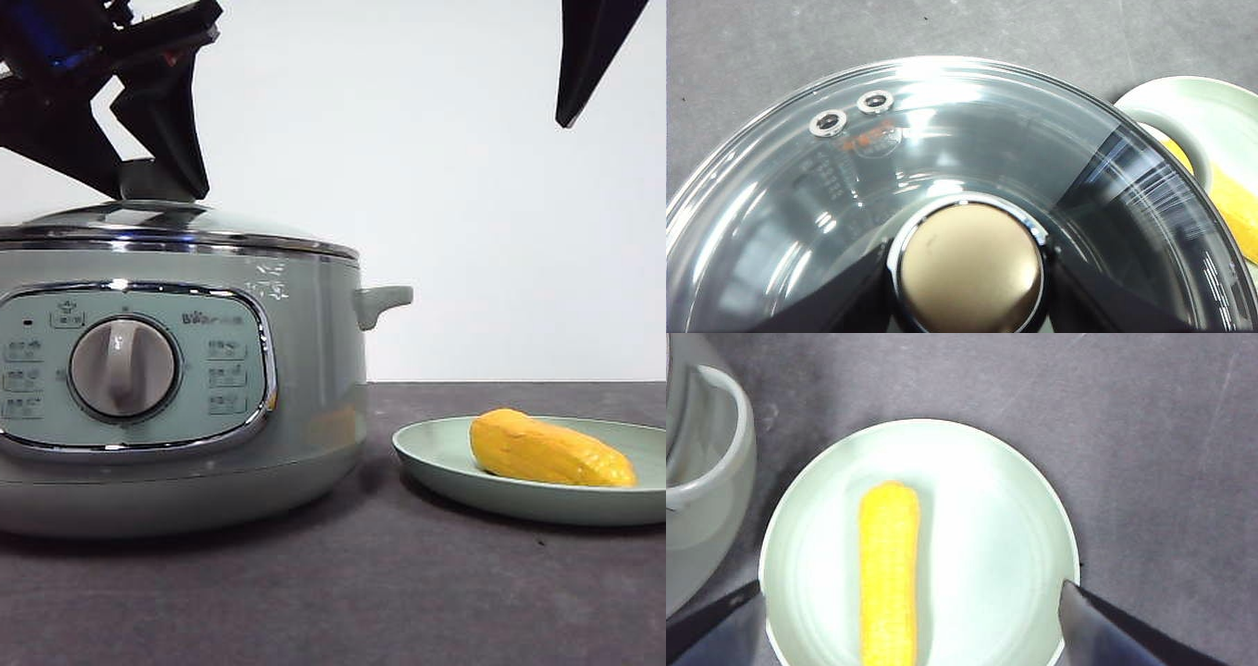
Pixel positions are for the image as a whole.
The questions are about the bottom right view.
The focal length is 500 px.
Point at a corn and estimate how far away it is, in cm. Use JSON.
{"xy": [890, 591], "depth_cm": 29.9}
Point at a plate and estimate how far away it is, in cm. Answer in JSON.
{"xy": [1015, 543], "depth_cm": 33.9}
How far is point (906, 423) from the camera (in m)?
0.350
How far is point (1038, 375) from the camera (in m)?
0.385
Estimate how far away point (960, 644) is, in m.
0.323
